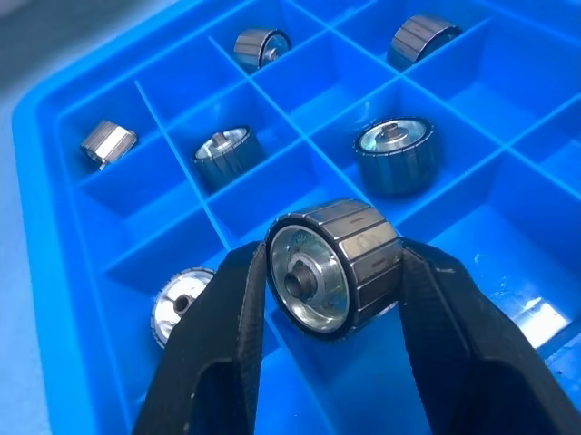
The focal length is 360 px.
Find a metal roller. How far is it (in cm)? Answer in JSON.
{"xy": [333, 253], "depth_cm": 9.0}
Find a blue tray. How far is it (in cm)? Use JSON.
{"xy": [112, 231], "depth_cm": 17.0}
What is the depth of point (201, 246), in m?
0.15
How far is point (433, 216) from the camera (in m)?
0.13
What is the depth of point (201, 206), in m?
0.14
